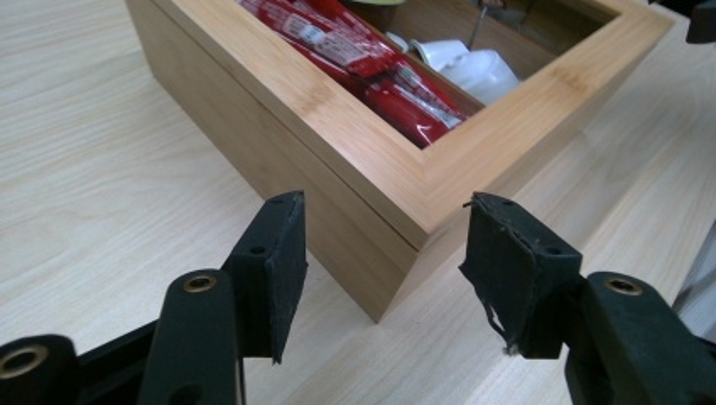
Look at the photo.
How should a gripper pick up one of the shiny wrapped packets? Grip it gently and lift it straight up, so the wrapper isn't torn or its contents crushed.
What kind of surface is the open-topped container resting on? It is resting on a pale surface with a wood-grain look.
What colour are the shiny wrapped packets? Red with some white.
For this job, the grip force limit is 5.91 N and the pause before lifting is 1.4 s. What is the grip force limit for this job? The grip force limit is 5.91 N.
closer to camera: the box near column 338, row 144 or point column 264, row 140? The box near column 338, row 144 is in front.
